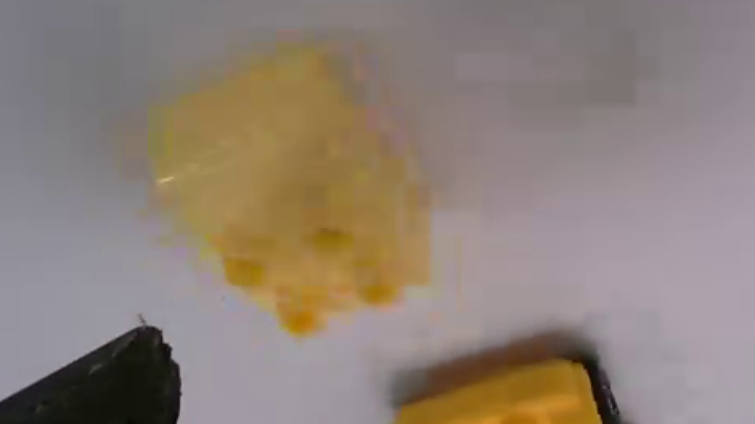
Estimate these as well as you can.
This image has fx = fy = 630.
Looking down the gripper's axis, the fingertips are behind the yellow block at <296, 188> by 1.9 cm.
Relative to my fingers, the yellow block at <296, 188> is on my left.
